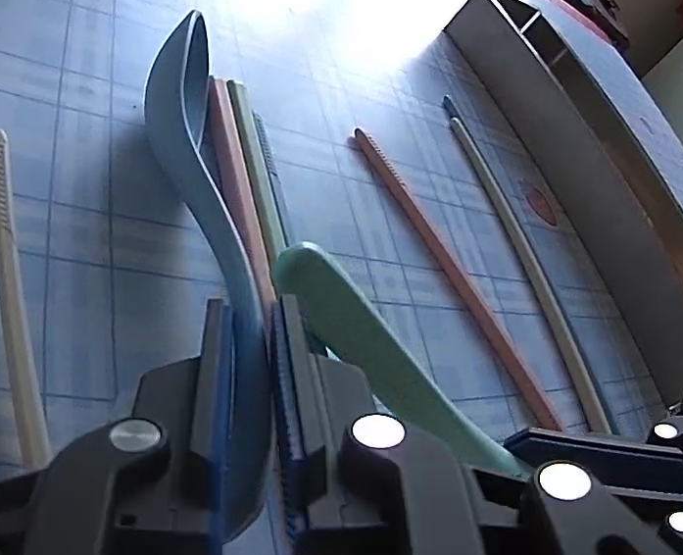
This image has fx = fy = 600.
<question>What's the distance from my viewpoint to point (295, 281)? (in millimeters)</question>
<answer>148</answer>
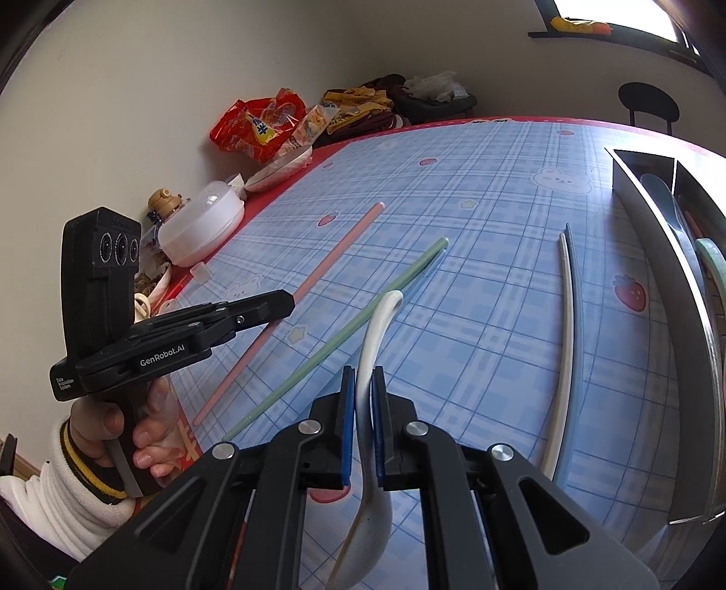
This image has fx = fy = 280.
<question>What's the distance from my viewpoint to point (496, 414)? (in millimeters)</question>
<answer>114</answer>
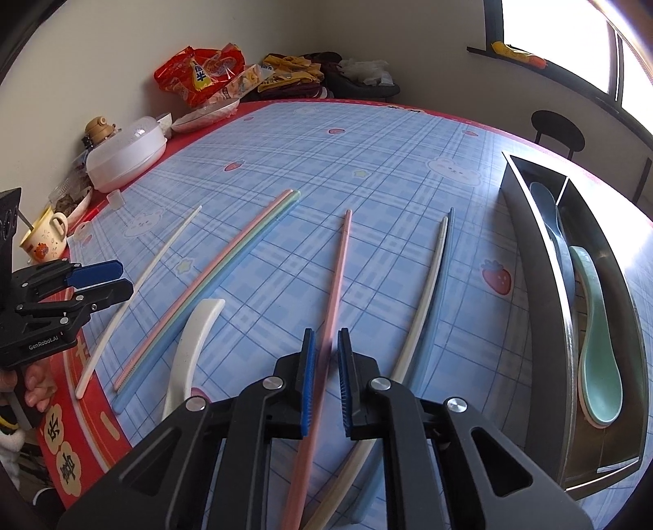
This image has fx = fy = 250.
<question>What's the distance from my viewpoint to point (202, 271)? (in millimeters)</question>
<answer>175</answer>
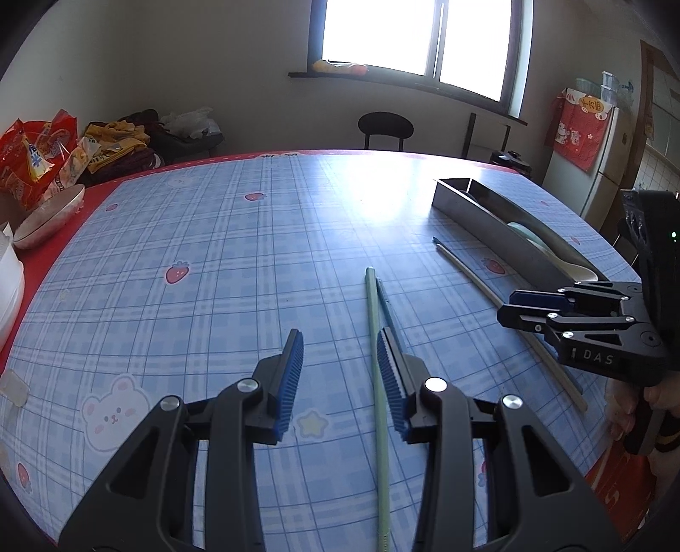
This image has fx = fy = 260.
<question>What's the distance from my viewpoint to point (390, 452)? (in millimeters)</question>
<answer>118</answer>
